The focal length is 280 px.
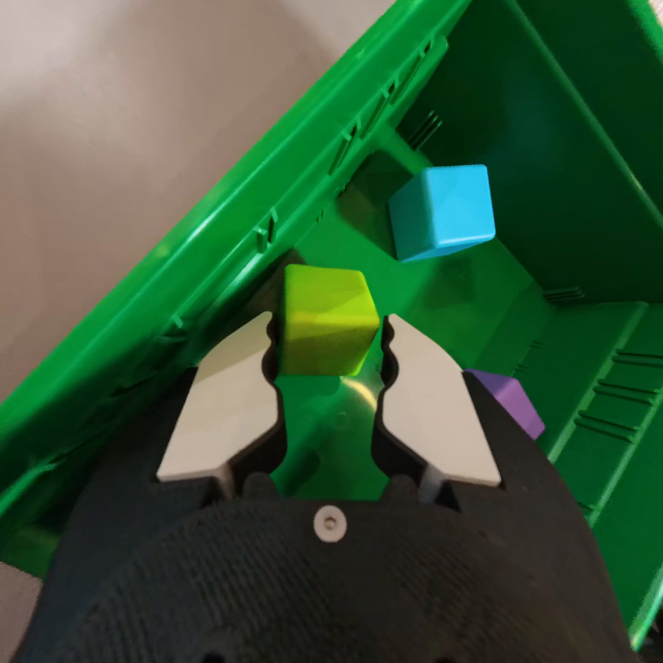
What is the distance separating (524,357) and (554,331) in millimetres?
29

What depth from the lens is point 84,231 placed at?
0.469 ft

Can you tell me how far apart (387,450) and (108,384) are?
3.12 inches

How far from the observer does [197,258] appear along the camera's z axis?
0.072 m

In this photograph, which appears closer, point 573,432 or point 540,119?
point 540,119

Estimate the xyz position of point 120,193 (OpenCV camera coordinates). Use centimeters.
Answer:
(-11.1, -7.3, 14.7)

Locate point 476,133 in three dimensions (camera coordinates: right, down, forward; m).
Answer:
(0.083, -0.113, 0.160)

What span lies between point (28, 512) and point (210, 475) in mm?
85

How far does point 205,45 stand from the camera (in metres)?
0.155

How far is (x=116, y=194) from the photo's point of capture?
146 millimetres

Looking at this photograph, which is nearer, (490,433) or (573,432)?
(490,433)

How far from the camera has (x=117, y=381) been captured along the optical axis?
0.081m

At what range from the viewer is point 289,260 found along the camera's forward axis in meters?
0.168

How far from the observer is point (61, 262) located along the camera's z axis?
0.463 feet

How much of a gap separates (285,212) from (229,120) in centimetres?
10.1

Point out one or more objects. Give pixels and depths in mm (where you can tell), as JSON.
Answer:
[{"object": "light blue cube", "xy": [443, 211], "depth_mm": 146}, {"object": "green bin", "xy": [215, 258], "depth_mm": 81}, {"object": "purple cube", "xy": [509, 403]}, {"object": "lime-green cube", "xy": [324, 323], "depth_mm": 115}]

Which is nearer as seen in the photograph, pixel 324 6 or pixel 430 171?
pixel 430 171

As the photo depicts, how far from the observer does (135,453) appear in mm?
65
